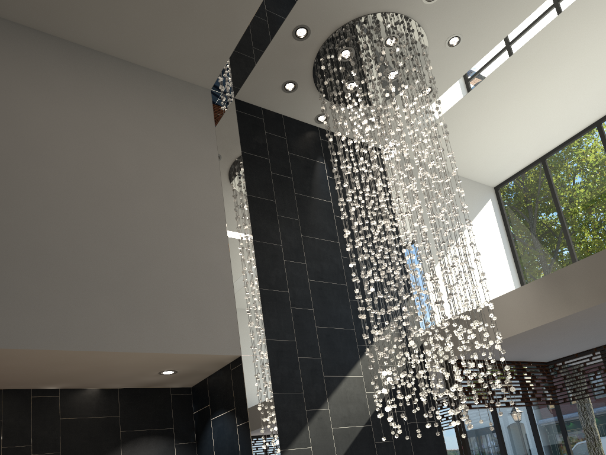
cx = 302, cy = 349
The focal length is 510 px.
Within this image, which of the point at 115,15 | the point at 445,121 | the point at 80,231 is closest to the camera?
the point at 80,231

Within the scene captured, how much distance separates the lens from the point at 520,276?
326 inches

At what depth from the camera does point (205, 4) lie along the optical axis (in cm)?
478

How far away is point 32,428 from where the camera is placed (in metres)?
4.93

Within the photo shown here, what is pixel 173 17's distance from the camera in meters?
4.86

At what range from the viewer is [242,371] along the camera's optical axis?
4.92 m

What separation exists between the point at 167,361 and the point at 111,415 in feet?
3.63

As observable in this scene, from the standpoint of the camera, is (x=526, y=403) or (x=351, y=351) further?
(x=526, y=403)

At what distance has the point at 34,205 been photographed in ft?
14.0

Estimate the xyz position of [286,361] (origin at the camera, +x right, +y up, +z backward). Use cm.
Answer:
(-17, -12, -523)

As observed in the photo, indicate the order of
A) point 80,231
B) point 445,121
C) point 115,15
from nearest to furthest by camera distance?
1. point 80,231
2. point 115,15
3. point 445,121

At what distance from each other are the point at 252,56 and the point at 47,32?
1974mm

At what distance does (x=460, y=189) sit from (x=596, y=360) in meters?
3.90

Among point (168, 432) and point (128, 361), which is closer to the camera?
point (128, 361)

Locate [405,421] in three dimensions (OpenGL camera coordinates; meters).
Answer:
(1.18, -0.83, -5.91)

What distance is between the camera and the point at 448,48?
5692 mm

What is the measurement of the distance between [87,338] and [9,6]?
309cm

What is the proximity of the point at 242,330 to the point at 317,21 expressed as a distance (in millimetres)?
3198

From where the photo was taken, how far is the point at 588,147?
7.46 meters

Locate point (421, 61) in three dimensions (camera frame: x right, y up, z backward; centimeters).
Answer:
(134, 328, -581)

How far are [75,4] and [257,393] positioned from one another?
390cm

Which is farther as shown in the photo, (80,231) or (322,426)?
(322,426)

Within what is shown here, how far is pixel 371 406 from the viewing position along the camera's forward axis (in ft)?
18.7
